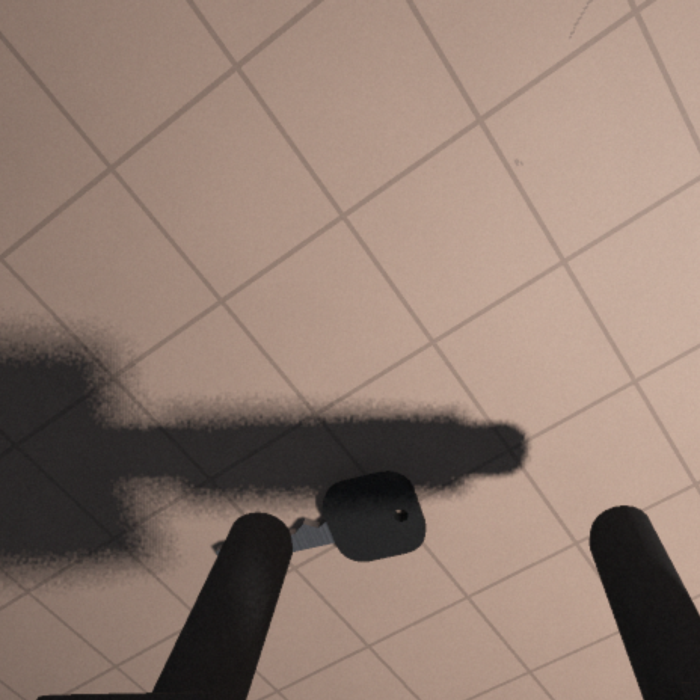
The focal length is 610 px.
> Which is nearer the fingertip pads, the point at (x=193, y=70) or the key?
the key
> Can you tell how far the point at (x=248, y=135) is from the camera? A rough figure will do.
about 13 centimeters
> What is the up/down distance the TCP must travel in the tool frame to align with the point at (x=248, y=135)? A rough figure will do.
up 8 centimeters
> For alignment with the point at (x=248, y=135), what lateral step should the arm take? A rough figure will do.
left 4 centimeters
